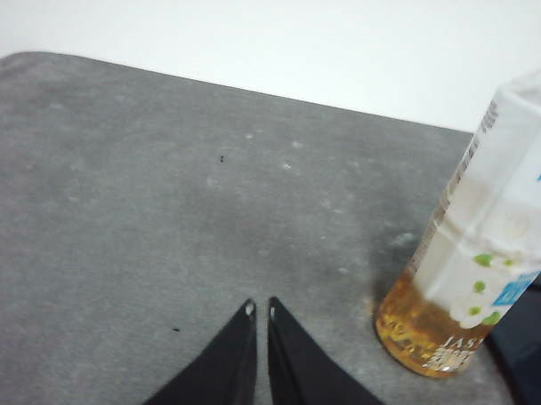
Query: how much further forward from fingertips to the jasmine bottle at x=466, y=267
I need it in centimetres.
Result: Approximately 8.6 cm.
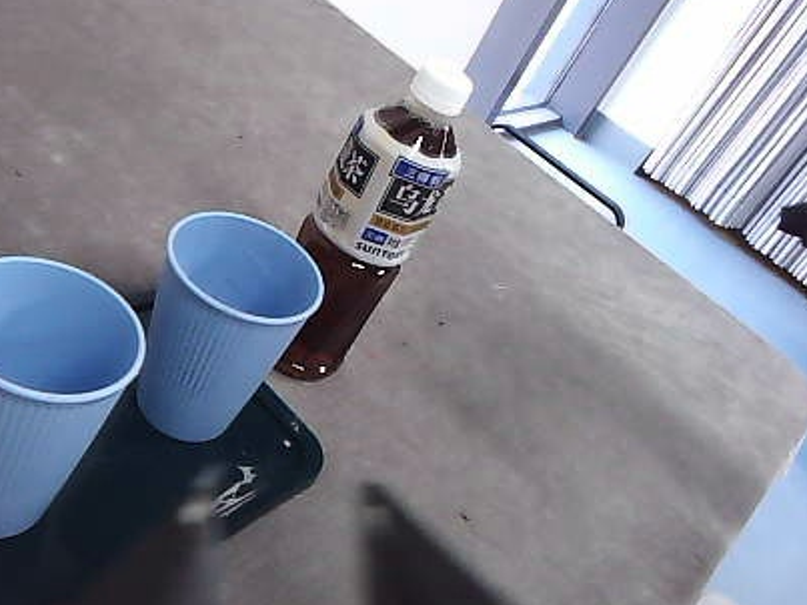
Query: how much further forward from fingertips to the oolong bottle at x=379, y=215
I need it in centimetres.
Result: Approximately 38.8 cm.
